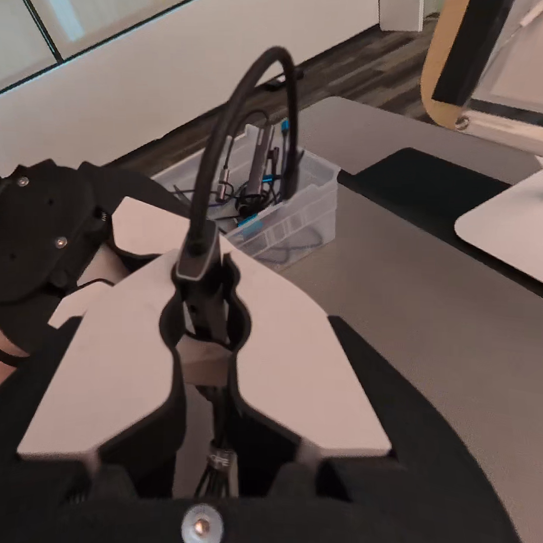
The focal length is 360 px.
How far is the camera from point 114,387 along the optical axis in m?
0.070

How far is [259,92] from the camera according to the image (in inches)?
117.21

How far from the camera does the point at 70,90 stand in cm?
228.1

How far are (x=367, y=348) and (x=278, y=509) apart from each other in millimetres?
46

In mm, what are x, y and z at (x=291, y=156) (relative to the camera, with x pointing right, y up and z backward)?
(9, 66, -216)

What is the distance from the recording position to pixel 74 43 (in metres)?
2.224

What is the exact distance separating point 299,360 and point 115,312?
0.048 metres

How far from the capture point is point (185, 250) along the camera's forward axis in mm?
108

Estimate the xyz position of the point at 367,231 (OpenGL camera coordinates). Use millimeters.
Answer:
(113, 49, -485)

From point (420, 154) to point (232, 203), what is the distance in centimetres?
28.1

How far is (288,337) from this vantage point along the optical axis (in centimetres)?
9.0

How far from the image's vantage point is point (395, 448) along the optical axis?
2.70 inches

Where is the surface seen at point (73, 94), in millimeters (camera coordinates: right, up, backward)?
(-1371, 1213, -2304)

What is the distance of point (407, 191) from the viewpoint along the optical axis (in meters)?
0.523

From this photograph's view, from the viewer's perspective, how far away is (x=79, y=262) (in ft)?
0.522
